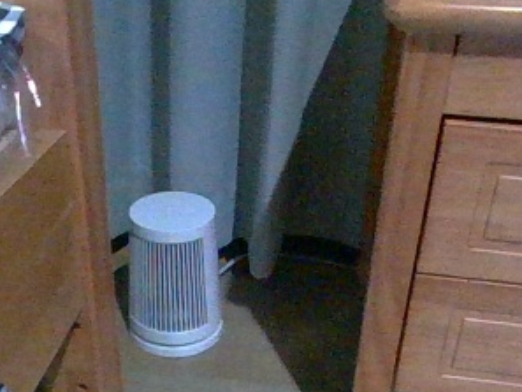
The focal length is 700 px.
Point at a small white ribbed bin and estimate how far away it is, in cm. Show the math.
Location: (174, 271)
Opposite edges: (175, 192), (175, 355)
Size in the image = 355 − 192 = 163 px
Actual size ≈ 21.5 cm
Distance from the camera = focal length × actual size ÷ size in the image = 700 × 21.5 ÷ 163 = 92.3 cm
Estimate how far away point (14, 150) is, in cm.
46.5
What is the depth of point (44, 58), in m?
0.481
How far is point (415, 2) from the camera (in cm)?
49.8
